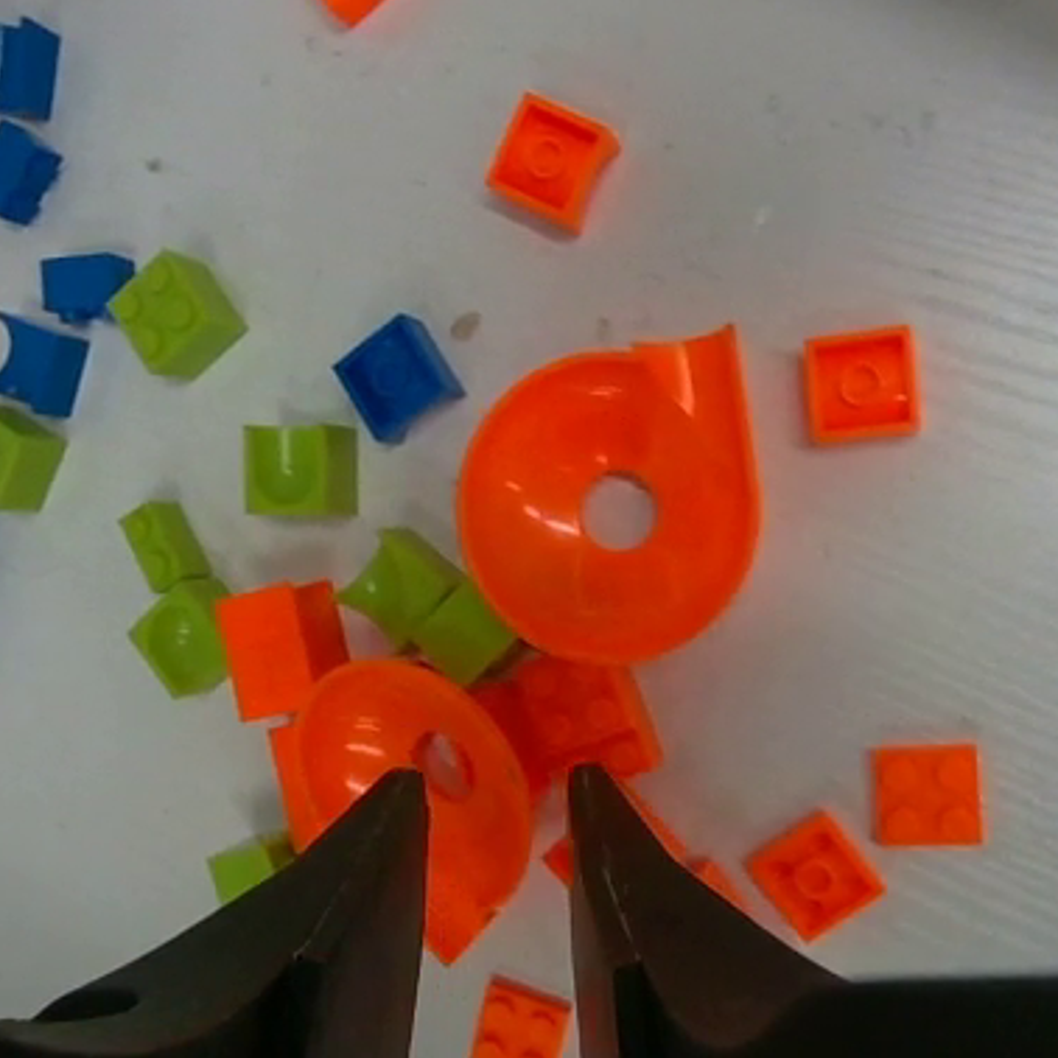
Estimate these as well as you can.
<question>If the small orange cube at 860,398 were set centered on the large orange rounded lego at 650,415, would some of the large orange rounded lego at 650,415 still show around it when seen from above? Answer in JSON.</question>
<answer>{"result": "yes"}</answer>
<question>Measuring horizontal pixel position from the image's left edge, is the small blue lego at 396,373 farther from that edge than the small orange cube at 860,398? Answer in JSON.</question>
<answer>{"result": "no"}</answer>
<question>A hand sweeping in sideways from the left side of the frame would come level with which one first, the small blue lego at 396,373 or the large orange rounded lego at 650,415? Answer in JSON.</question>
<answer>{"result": "the small blue lego"}</answer>
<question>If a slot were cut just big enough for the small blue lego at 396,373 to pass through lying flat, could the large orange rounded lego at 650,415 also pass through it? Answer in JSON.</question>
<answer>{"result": "no"}</answer>
